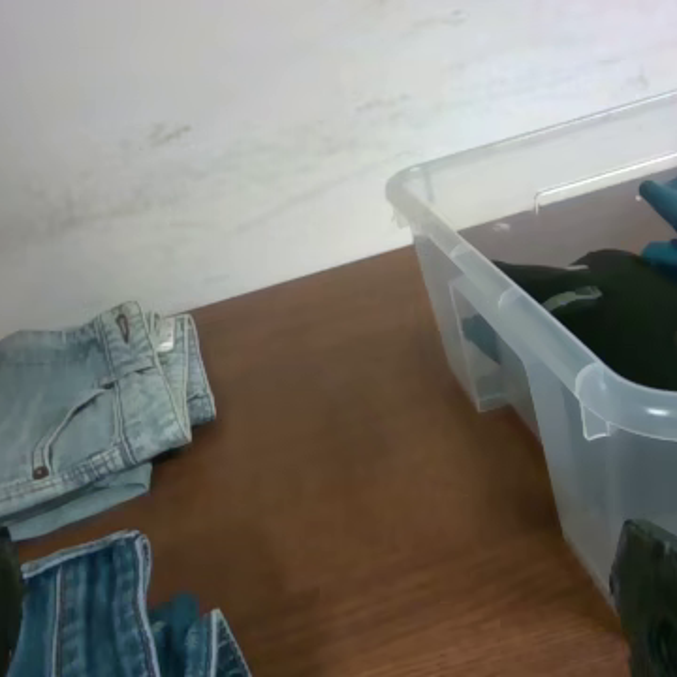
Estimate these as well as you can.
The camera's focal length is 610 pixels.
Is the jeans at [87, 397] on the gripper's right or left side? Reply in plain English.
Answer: The side of the gripper that the jeans at [87, 397] is on is the left.
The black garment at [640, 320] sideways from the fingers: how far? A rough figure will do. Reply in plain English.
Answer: The lateral move that lines the hand up with the black garment is 155 mm right.
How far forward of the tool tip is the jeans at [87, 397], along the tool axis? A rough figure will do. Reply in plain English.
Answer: The approach depth from the fingertips to the jeans at [87, 397] is about 331 mm.
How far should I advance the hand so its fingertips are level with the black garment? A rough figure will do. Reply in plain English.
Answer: The forward offset of the black garment from the gripper's fingertips along the gripper's pointing direction is 198 mm.
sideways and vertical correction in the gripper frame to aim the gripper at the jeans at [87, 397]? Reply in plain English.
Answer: To line the gripper up with the jeans at [87, 397] in its own frame, it should move 181 mm left and 175 mm down.
